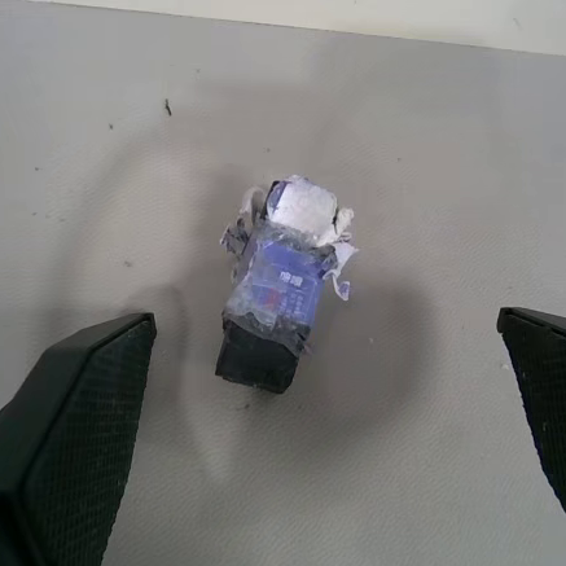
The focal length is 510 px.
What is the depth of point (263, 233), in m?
0.102
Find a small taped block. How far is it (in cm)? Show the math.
Position in the image: (279, 288)
Opposite edges: (261, 389), (301, 177)
Size in the image = √((301 − 261)² + (389 − 177)²) = 216 px
Real size ≈ 4.4 cm
Depth = focal length × real size ÷ size in the image = 510 × 4.4 ÷ 216 = 10.4 cm
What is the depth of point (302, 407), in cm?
10.8
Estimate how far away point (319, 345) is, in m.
0.113
